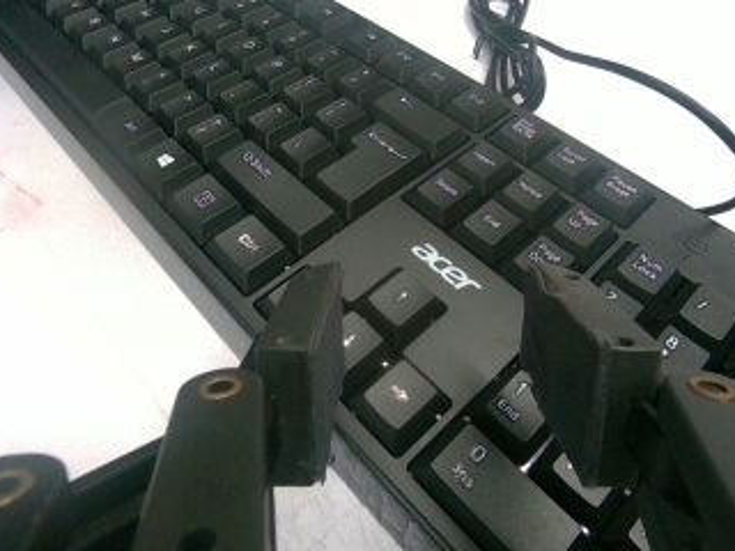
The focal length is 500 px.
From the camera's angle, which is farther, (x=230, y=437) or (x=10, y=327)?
(x=10, y=327)

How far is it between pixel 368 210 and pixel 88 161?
0.366 ft

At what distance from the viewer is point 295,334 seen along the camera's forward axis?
0.251ft

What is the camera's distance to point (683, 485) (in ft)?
0.192

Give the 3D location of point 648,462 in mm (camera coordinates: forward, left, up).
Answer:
(66, -38, -25)

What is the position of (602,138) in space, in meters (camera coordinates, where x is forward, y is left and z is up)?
(0.202, -0.098, 0.057)

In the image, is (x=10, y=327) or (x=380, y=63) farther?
(x=380, y=63)

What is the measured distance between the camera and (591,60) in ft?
0.547

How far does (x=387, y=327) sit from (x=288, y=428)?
2.31 inches

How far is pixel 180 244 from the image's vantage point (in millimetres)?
153

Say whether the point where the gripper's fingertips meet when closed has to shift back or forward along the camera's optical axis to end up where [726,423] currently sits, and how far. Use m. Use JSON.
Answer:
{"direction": "back", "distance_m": 0.055}

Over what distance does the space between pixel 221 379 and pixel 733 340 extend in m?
0.129

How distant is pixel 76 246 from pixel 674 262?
187 mm

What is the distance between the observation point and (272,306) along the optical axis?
137 mm

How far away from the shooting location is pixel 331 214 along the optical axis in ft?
0.496

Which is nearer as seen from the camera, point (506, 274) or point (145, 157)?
point (506, 274)

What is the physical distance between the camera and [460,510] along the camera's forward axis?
106 millimetres

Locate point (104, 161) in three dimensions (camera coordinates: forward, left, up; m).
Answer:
(0.175, 0.090, 0.039)

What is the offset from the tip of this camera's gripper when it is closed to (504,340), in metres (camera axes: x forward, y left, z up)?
(0.018, -0.022, -0.011)

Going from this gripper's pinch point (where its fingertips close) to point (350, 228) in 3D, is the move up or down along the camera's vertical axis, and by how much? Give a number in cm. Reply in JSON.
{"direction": "up", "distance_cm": 2.1}

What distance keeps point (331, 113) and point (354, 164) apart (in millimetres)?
26

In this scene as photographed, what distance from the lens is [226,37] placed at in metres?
0.207

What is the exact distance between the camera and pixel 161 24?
0.214 meters

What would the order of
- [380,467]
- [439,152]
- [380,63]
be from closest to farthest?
[380,467], [439,152], [380,63]

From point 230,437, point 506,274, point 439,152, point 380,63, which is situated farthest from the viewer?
point 380,63

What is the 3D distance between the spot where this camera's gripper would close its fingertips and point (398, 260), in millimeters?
35

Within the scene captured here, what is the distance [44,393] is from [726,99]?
0.951 feet
